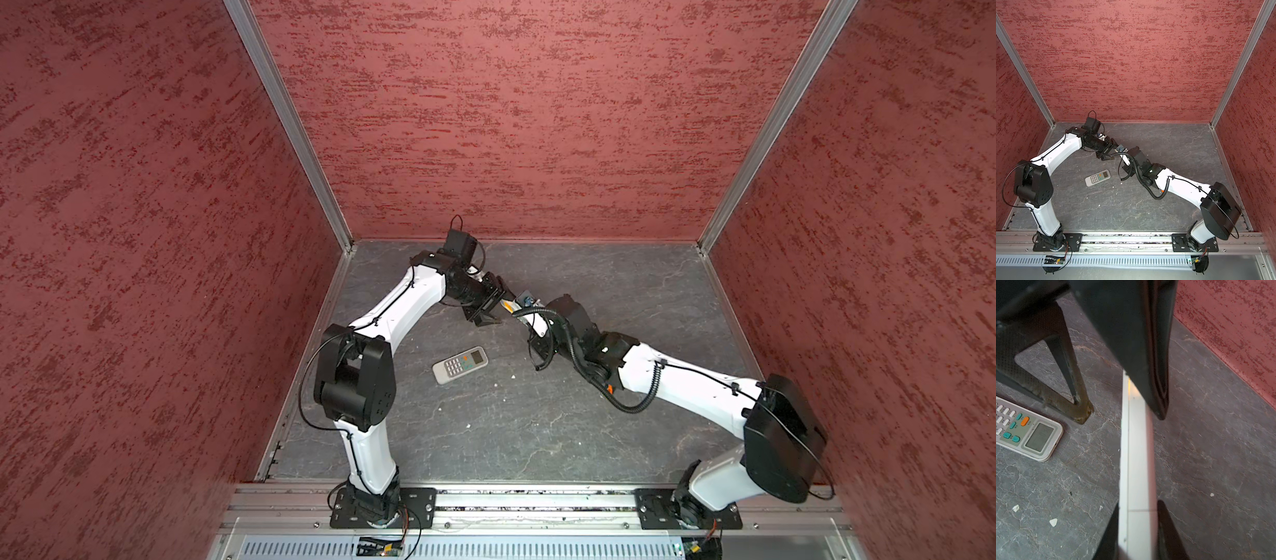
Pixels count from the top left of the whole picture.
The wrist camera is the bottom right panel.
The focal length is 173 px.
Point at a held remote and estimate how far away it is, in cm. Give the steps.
Position in the image: (1137, 451)
Opposite edges: (1120, 472), (1155, 470)
Size in the image = sqrt((1155 - 1120)**2 + (472 - 470)**2) = 35 px
Real size ~ 1.6 cm
Distance = focal length * real size / size in the image = 173 * 1.6 / 35 = 7.9 cm
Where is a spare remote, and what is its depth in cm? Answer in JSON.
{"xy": [1006, 424], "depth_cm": 23.5}
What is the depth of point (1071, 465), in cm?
25.1
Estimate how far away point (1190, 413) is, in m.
0.349
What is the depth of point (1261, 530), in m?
0.286
